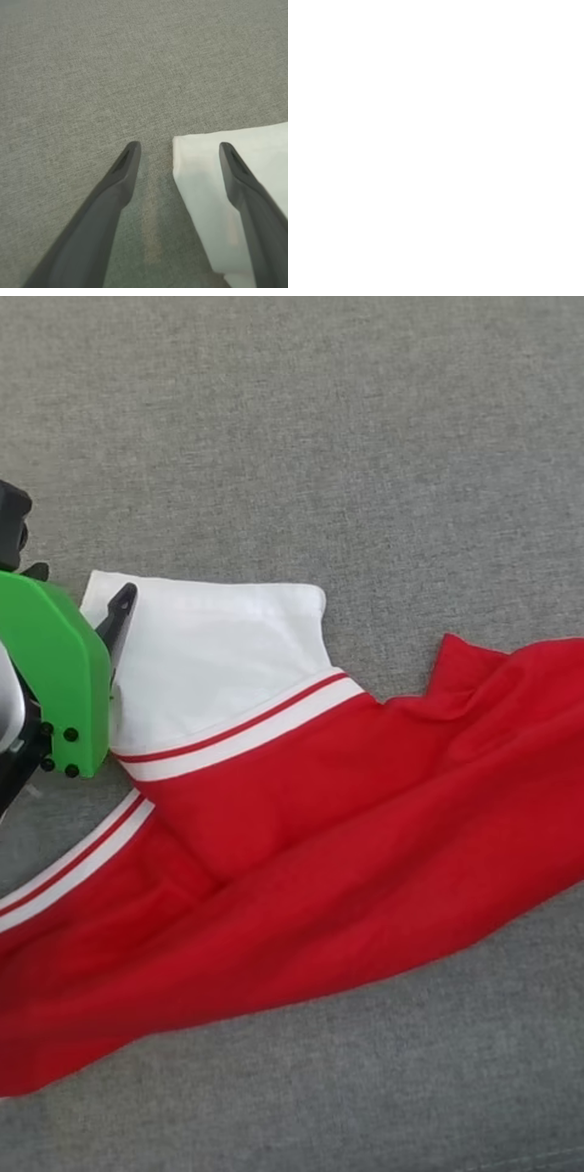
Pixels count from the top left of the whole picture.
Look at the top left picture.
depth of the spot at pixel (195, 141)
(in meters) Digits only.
0.121
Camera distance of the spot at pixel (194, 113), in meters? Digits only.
0.131
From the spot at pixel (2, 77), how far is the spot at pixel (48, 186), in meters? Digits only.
0.089
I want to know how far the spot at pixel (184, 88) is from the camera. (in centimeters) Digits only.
13.7
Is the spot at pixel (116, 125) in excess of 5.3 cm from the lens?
yes
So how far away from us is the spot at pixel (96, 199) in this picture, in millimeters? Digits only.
69
